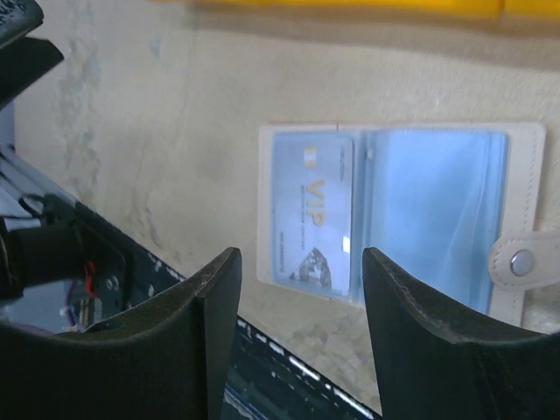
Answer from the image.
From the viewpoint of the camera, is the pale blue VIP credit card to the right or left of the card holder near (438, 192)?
left
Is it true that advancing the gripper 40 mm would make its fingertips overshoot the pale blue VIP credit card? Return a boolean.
false
